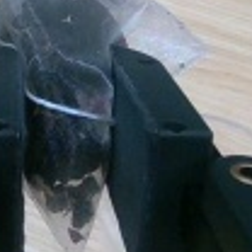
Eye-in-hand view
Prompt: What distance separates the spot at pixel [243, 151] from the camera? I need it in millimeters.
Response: It's 320 millimeters away.

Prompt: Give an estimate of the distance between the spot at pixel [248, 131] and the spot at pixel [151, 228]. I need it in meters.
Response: Roughly 0.254 meters in a straight line.

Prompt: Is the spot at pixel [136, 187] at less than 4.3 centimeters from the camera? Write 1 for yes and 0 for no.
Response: 0

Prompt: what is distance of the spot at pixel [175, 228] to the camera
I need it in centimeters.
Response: The spot at pixel [175, 228] sits about 8.4 centimeters away.

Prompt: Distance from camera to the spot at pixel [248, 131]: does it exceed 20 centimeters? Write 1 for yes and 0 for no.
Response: 1

